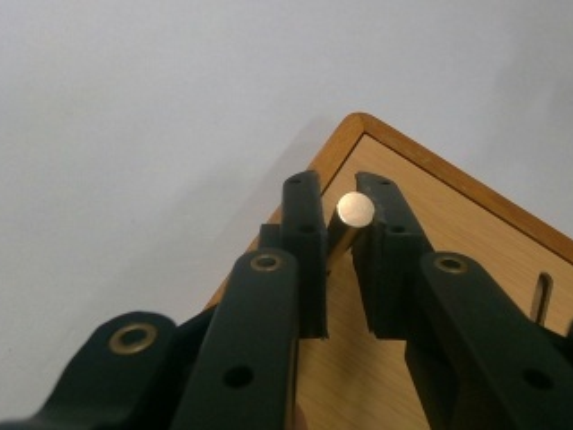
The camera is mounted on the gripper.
<question>What's the straight distance from point (350, 346) over to the small metal pin at (355, 208)? A rough figure will do.</question>
<answer>3cm</answer>
<question>Is the small metal pin at (355, 208) more distant from the camera than 5cm?</question>
<answer>yes</answer>
<question>How far does point (110, 221) lie from the point of view of this shot? A rough figure will do.</question>
<answer>12cm</answer>
<question>Find the distance between point (419, 337) and the camera. A rough figure will do.</question>
<answer>7cm</answer>
